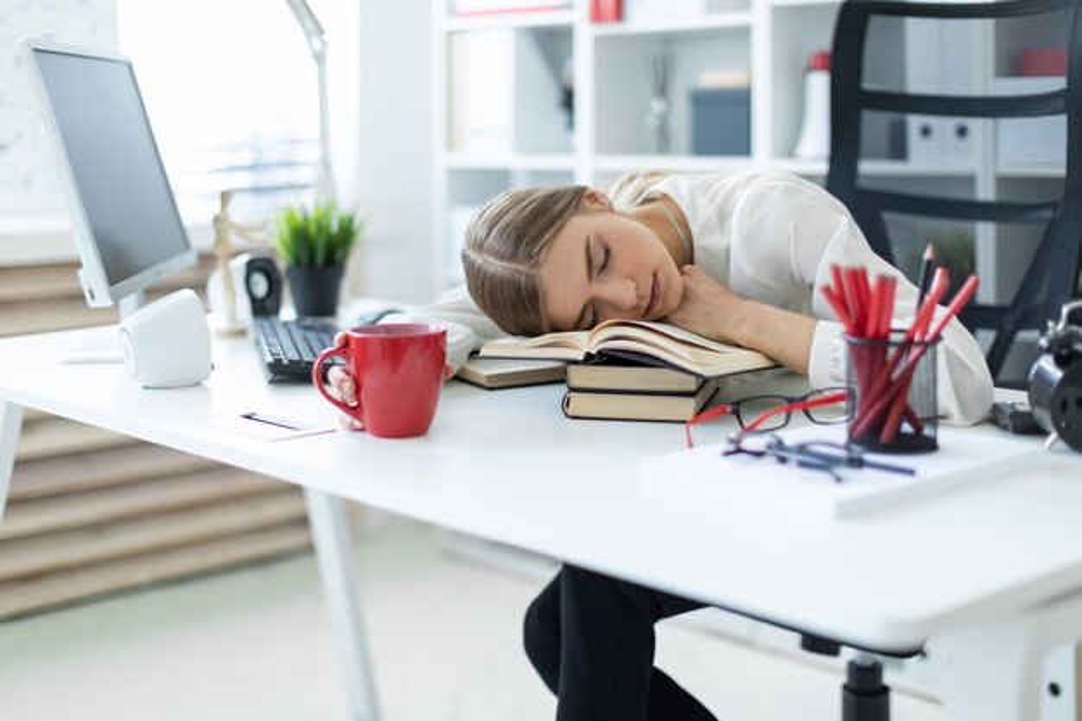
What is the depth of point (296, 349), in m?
1.712
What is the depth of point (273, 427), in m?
1.330
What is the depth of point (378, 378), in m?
1.237
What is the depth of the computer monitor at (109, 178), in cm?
181.2
